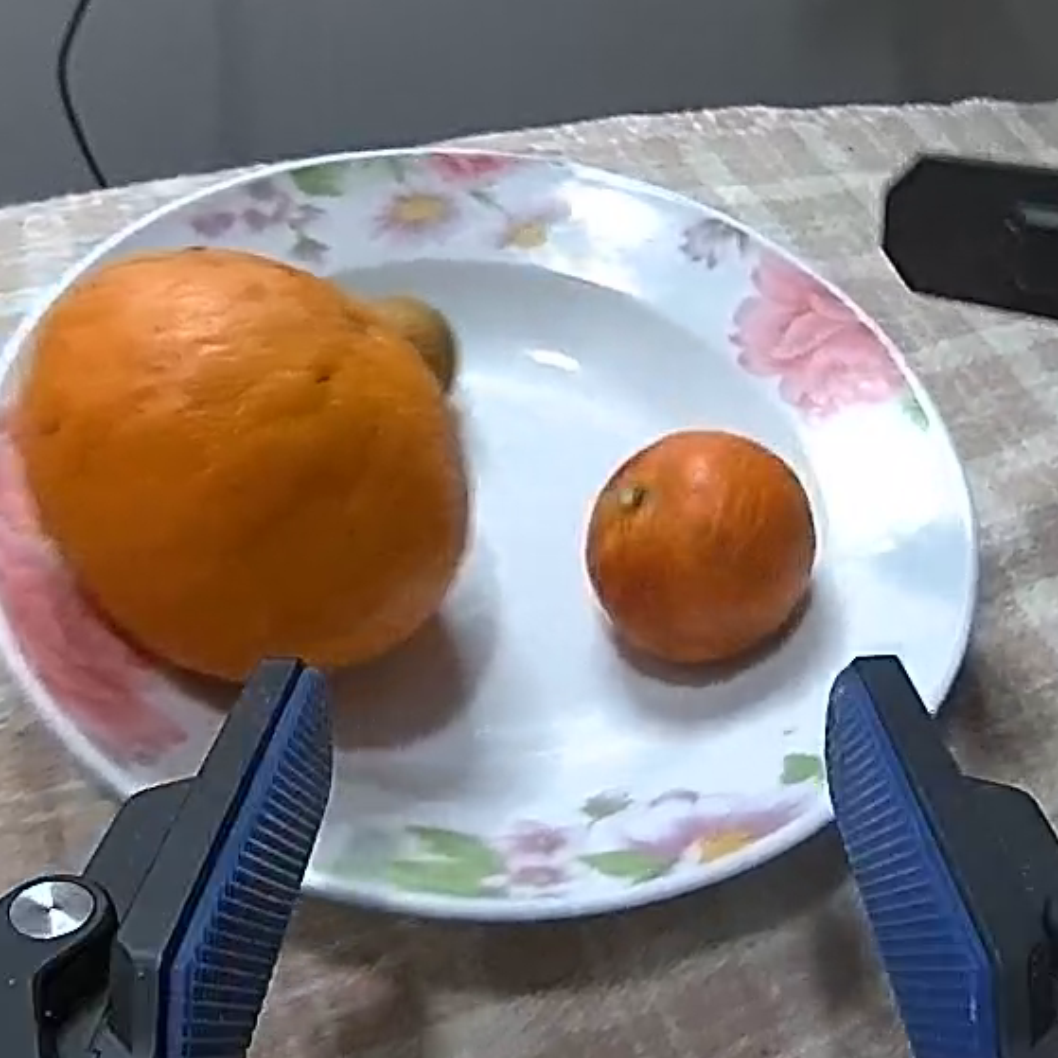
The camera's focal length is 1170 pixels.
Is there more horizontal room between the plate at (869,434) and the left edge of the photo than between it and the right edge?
yes
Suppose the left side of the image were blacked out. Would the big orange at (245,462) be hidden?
yes
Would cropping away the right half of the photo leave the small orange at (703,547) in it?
no
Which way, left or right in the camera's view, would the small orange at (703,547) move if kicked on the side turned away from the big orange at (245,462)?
left
